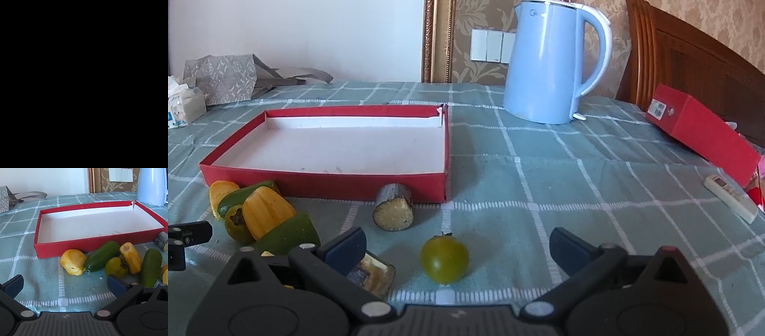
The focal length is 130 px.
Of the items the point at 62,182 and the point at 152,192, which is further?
the point at 62,182

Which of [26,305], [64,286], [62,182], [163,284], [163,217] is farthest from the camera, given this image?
[62,182]

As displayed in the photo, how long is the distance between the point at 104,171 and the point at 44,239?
63.1cm

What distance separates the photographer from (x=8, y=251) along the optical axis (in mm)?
254

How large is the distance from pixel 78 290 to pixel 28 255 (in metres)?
0.131

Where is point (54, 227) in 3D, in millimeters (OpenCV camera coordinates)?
(-78, -64, 332)

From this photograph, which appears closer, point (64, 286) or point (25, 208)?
point (64, 286)

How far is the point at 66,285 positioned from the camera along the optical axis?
18.9 cm

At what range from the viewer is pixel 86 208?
387 millimetres

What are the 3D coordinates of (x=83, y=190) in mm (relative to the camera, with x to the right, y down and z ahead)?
(5, -404, 796)

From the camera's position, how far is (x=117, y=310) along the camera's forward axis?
6.7 cm

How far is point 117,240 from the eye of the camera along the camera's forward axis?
245 mm

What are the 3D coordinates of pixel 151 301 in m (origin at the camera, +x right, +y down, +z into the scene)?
(0.044, 0.032, 0.071)

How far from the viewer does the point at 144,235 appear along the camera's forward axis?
10.02 inches

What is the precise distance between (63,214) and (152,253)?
279mm

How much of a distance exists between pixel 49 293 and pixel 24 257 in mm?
104

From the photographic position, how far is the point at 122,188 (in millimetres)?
749

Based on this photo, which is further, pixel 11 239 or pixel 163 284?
pixel 11 239

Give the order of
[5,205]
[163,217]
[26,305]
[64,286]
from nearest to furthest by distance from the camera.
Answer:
[26,305] → [64,286] → [163,217] → [5,205]

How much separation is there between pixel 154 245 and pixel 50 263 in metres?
0.231

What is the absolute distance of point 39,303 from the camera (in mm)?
160

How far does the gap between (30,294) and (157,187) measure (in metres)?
0.622

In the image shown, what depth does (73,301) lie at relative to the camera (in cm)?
16.5
